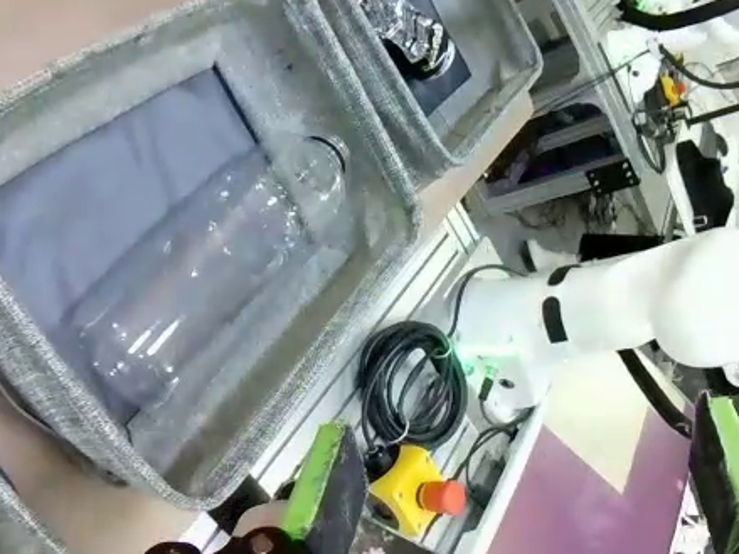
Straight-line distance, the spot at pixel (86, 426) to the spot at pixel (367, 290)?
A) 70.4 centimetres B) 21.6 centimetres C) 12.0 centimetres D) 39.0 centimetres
B
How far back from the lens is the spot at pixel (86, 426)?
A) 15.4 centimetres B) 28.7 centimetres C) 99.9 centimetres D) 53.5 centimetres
B
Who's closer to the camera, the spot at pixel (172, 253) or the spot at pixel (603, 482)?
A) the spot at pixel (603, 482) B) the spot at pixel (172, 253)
B
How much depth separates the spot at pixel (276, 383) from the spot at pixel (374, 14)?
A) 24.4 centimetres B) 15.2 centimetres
B
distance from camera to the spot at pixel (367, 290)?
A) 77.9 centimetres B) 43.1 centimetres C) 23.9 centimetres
B
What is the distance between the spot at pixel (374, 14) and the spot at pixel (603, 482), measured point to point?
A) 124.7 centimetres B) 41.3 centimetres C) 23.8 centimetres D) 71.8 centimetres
D
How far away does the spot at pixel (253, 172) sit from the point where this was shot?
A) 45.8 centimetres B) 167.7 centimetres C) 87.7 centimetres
A
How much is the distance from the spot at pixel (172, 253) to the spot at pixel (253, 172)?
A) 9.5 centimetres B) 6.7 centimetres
A
